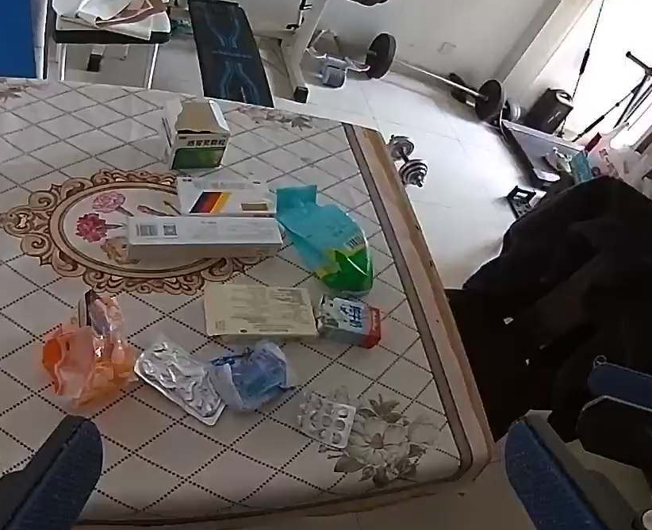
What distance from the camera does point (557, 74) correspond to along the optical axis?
298.3 centimetres

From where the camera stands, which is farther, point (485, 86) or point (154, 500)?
point (485, 86)

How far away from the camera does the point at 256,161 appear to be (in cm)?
78.0

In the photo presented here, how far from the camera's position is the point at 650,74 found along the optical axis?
271.2 cm

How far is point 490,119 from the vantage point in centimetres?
294.2

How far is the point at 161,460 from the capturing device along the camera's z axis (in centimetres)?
45.5

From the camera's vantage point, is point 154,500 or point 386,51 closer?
point 154,500

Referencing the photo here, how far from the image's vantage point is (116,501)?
1.345 feet

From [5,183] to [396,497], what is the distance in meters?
0.68

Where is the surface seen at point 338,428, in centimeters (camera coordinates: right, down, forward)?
(1.6, 19.6, 56.0)

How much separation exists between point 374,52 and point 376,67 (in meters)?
0.10

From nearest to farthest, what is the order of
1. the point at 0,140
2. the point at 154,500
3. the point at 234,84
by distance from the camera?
the point at 154,500 → the point at 0,140 → the point at 234,84

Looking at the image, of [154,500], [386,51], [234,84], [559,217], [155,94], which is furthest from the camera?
[386,51]

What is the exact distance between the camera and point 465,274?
1983 mm

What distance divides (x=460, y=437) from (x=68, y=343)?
509 mm

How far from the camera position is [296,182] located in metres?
0.79

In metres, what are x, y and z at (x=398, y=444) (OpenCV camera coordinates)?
(0.093, 0.226, 0.581)

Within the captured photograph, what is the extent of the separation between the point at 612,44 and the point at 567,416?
293.4 centimetres

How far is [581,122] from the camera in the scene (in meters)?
3.33

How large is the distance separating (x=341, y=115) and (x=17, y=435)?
7.129 ft

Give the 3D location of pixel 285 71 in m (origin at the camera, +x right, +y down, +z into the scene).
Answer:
(-0.209, -1.030, 2.442)

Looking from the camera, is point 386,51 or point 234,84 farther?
point 386,51

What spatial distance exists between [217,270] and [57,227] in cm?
22.3
